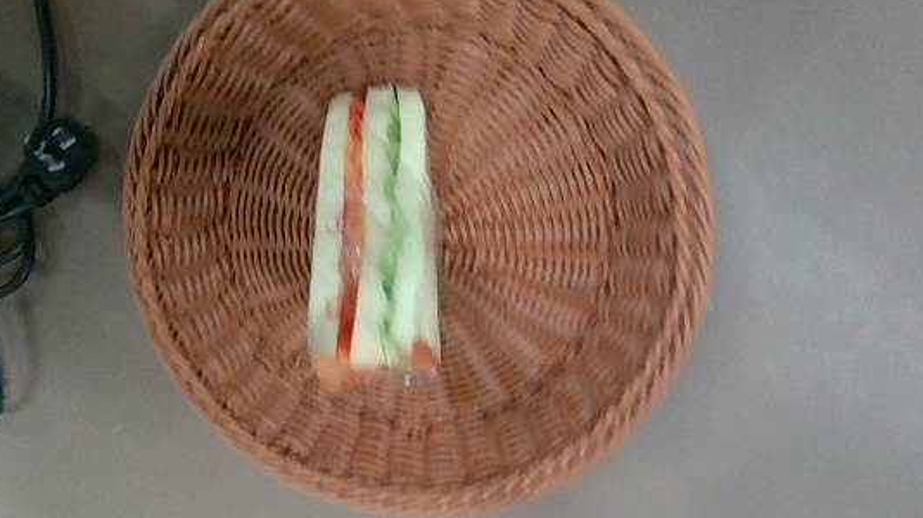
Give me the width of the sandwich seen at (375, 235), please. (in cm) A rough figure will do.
Around 6 centimetres

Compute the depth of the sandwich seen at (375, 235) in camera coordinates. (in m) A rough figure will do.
Around 0.30 metres

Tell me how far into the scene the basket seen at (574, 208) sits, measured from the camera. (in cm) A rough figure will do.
Around 35 centimetres

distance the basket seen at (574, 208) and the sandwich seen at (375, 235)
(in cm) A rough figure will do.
Around 12 centimetres

